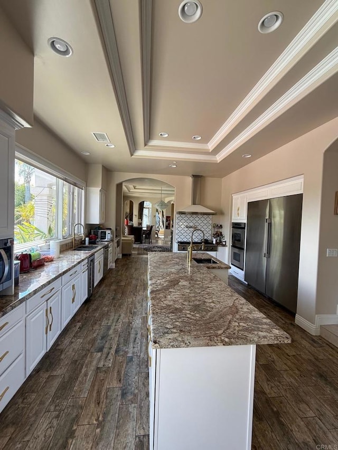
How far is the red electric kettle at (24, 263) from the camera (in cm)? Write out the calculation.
Edges: (23, 252), (23, 273)
Physical size ≈ 23.0 cm
Size in the image = 273 − 252 = 21 px
Focal length ≈ 210 px
Depth = focal length × physical size ÷ size in the image = 210 × 23.0 ÷ 21 = 230.0 cm
